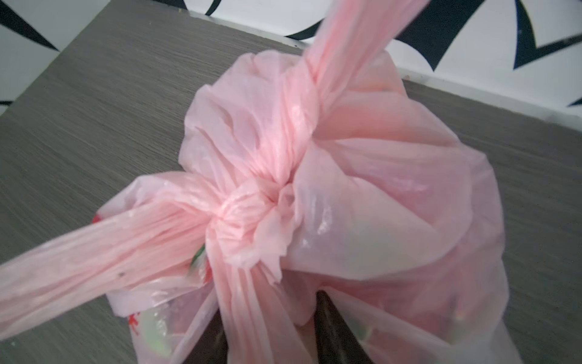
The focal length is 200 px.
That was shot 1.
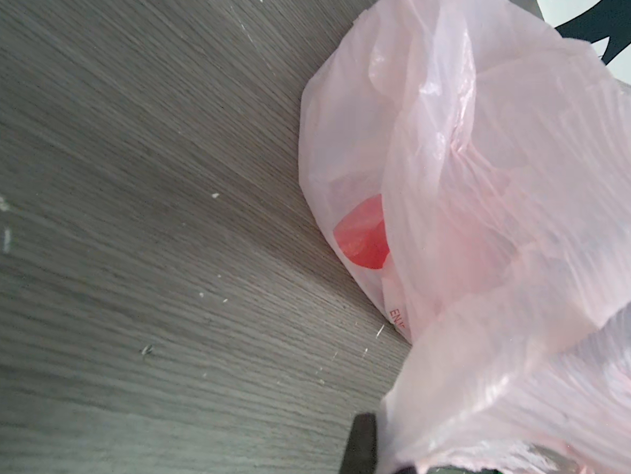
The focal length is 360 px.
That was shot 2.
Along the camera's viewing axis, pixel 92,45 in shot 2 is 150 millimetres out.
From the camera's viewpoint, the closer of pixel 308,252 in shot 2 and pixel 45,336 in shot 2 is pixel 45,336 in shot 2.
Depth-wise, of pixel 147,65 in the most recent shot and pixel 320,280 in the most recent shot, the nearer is pixel 147,65 in the most recent shot.
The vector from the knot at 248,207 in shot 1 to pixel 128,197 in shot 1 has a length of 44 millimetres.
